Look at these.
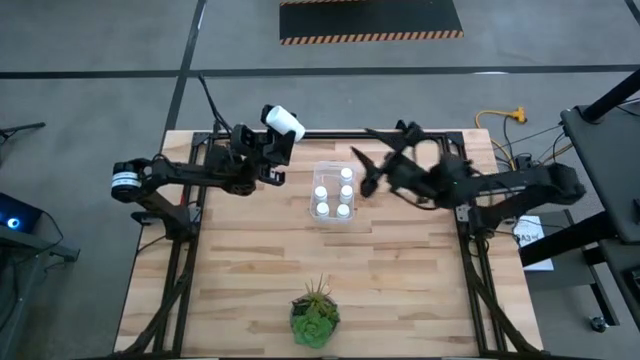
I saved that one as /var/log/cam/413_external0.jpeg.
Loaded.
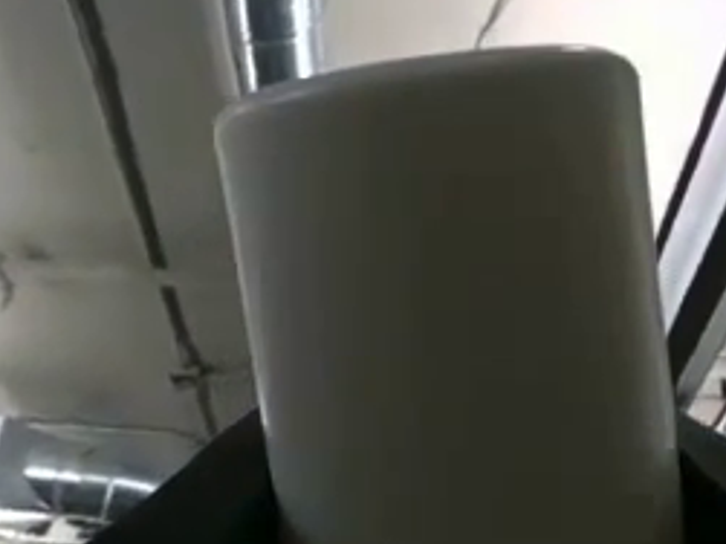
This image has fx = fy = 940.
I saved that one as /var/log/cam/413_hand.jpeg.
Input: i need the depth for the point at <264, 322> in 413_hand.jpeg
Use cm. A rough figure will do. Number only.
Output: 9
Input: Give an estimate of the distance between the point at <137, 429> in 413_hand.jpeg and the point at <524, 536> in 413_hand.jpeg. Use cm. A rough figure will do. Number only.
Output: 366
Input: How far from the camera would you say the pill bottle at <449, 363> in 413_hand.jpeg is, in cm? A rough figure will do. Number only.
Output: 8
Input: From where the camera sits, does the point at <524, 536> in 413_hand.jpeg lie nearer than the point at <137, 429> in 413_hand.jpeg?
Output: Yes.
